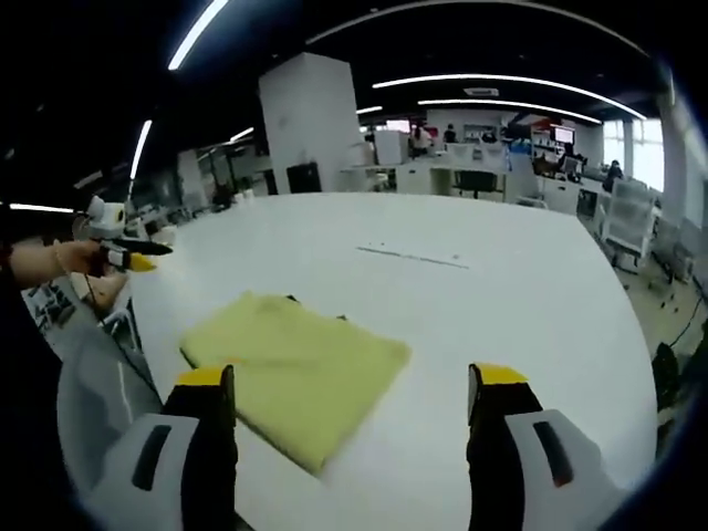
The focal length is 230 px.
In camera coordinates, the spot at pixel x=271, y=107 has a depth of 279.5 centimetres.
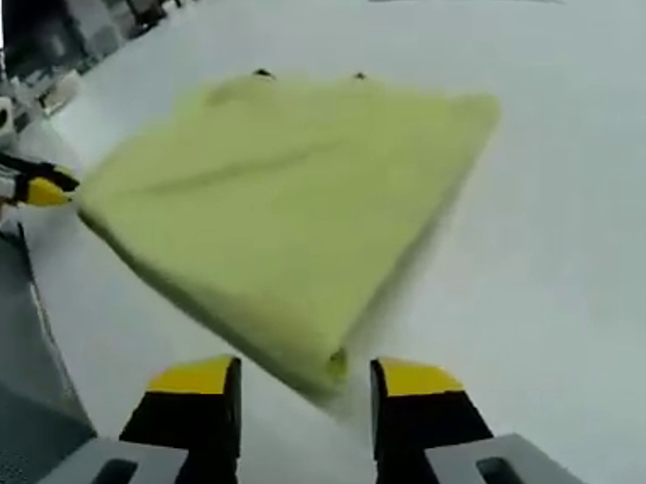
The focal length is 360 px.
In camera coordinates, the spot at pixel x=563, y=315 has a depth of 12.2 centimetres.
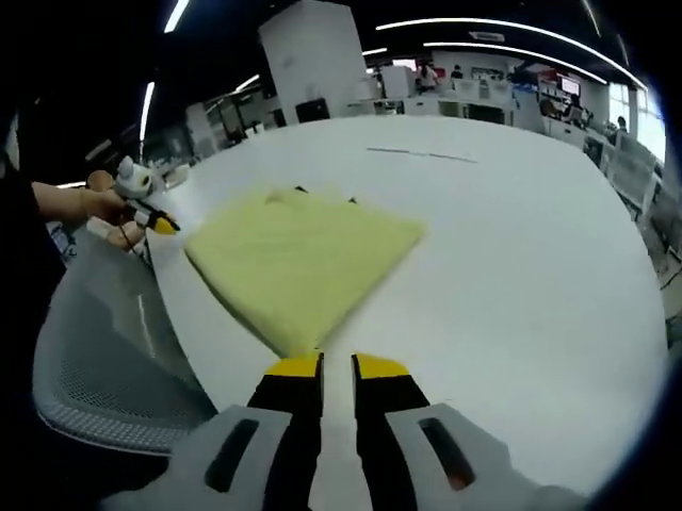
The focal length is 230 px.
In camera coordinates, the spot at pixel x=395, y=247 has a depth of 24.3 centimetres.
